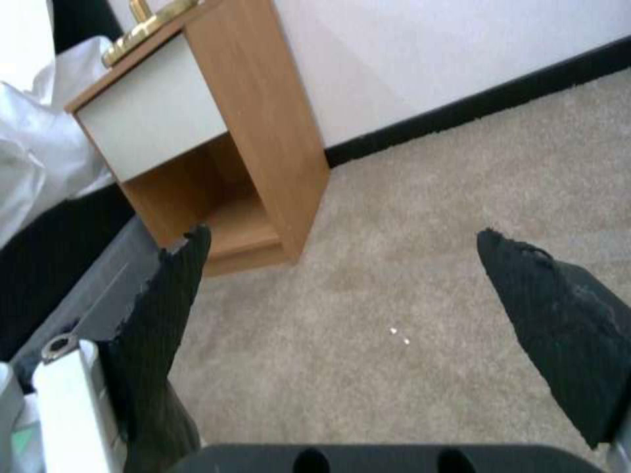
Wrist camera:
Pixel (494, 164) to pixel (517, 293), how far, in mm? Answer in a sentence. The direct distance between pixel (494, 164) and pixel (517, 293) works out to 639 mm.
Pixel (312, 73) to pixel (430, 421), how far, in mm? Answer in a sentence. The direct distance between pixel (312, 73) and pixel (430, 421) works out to 688 mm.
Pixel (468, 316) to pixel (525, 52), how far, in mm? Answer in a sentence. The direct distance between pixel (468, 316) and pixel (525, 52) works out to 501 mm.
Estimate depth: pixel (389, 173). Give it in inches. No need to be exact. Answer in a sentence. Pixel (389, 173) appears at a camera distance of 32 in.
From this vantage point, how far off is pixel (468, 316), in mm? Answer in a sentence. Pixel (468, 316) has a depth from the camera of 470 mm.
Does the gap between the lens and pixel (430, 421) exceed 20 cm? Yes.
